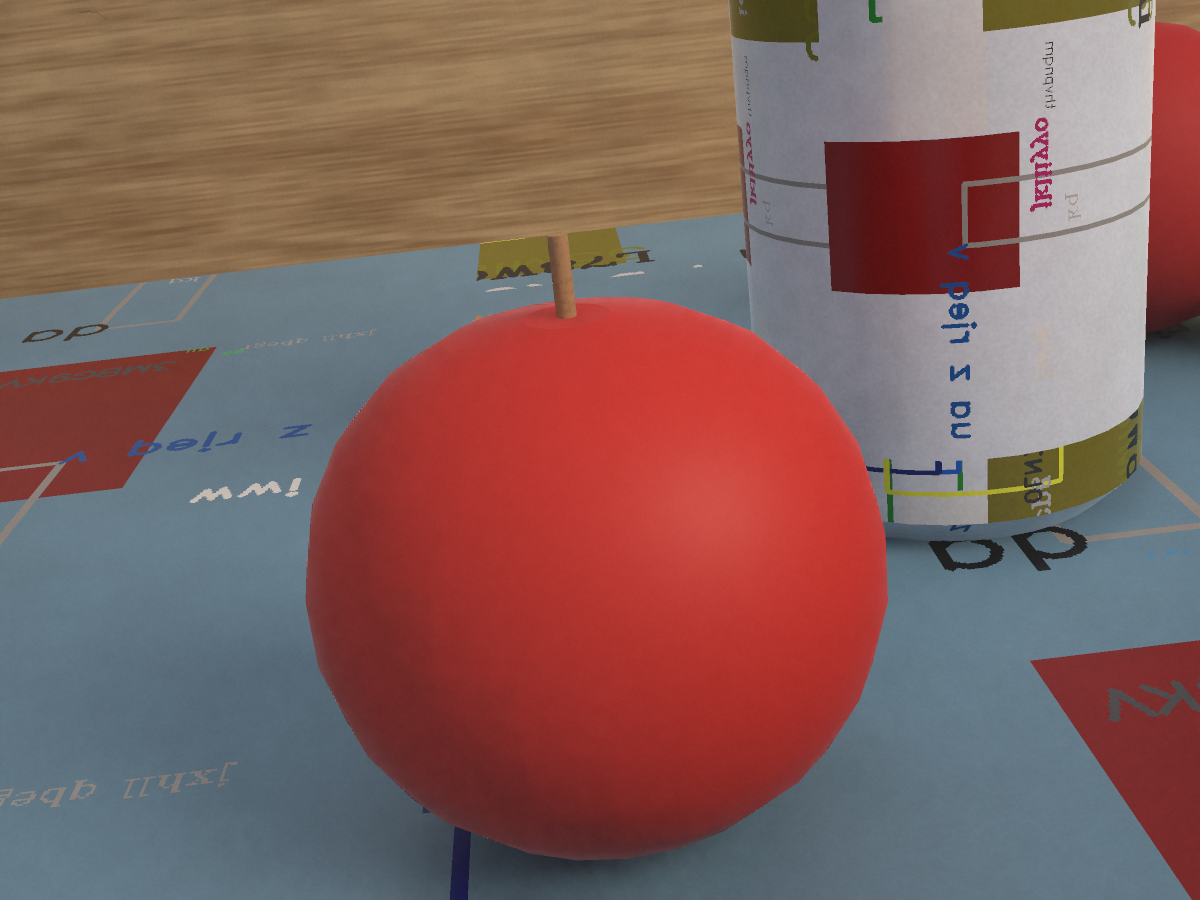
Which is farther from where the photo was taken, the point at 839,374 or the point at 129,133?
the point at 129,133

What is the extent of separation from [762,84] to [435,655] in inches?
5.25

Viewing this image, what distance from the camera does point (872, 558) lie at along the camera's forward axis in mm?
172

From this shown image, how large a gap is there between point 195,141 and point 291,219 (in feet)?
0.170

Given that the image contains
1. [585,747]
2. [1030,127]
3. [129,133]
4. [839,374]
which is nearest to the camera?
[585,747]

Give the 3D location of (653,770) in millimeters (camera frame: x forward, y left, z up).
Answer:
(159, -6, -35)

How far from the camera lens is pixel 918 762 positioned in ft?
0.658

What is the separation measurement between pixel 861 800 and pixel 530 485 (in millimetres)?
72

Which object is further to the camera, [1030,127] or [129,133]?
[129,133]

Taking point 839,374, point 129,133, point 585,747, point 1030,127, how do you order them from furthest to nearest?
point 129,133 > point 839,374 > point 1030,127 > point 585,747

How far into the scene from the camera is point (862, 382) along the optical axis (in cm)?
25.3

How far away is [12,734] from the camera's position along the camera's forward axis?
0.769 ft

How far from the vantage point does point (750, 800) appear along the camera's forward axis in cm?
16.9

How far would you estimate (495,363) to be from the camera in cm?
16.8

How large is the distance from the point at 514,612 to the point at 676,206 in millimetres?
516

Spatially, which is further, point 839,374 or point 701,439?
point 839,374

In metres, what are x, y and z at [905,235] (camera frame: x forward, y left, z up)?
(0.239, -0.050, 0.035)

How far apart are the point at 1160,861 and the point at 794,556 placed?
0.062 m

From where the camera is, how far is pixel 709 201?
25.63 inches

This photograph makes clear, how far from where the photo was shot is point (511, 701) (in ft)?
0.509

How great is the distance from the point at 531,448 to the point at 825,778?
2.87 inches

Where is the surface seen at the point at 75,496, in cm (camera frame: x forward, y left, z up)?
(33.4, 12.1, -1.1)

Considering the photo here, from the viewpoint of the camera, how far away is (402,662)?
160mm
